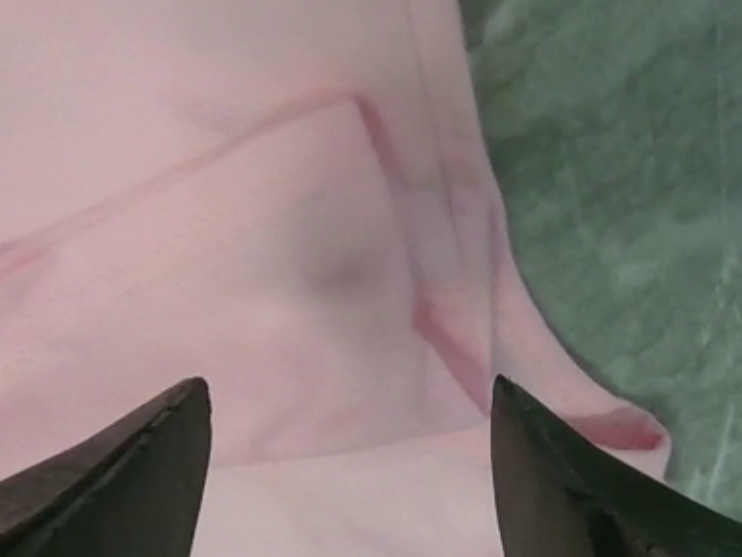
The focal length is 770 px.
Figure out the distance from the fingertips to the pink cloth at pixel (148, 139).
8.2 centimetres.
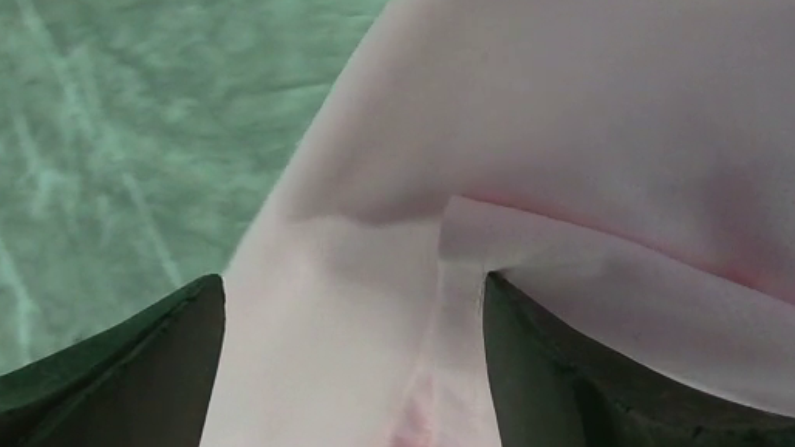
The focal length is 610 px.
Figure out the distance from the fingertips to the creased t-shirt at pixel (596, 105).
7.0 centimetres.
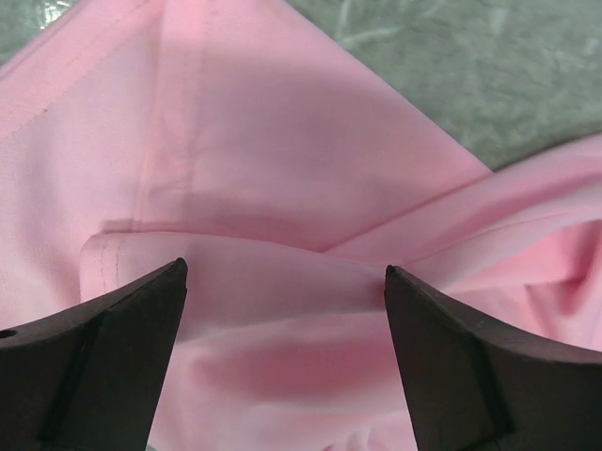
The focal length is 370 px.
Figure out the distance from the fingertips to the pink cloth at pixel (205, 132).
7.0 centimetres.
